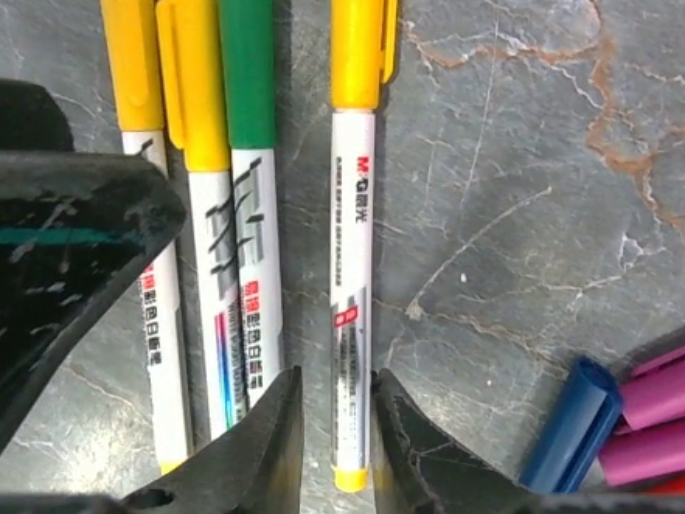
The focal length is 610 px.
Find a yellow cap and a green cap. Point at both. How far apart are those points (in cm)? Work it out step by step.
Yellow cap: at (185, 14), depth ~ 13.3 cm
Green cap: at (247, 61), depth ~ 13.4 cm
Difference in the image plane ~ 1.7 cm
Depth difference = 13.4 - 13.3 = 0.1 cm
Straight-line distance = sqrt(difference in the image plane**2 + depth difference**2) = sqrt(1.7**2 + 0.1**2) = 1.7 cm
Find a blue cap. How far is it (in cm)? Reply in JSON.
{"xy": [586, 412], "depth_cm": 14.5}
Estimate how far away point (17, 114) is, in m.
0.107
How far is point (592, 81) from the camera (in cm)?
13.2
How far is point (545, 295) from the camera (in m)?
0.149
